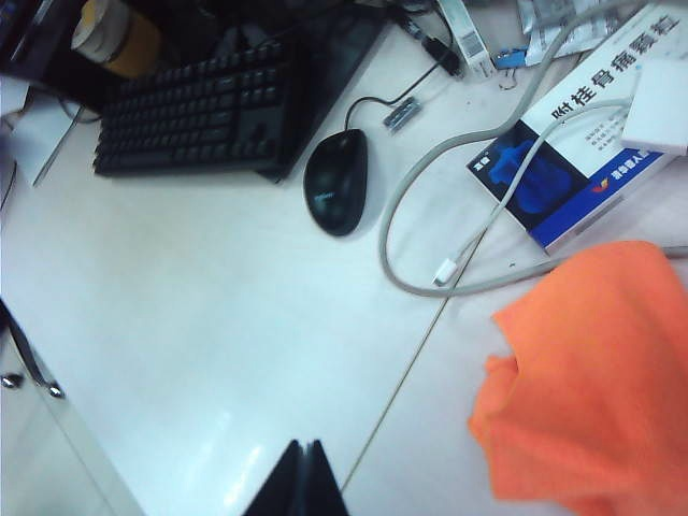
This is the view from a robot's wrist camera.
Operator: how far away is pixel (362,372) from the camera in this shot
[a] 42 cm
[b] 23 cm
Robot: a
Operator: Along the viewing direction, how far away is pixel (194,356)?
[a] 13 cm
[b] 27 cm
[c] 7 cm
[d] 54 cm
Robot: d
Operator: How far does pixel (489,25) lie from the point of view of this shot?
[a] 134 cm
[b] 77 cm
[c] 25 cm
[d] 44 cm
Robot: d
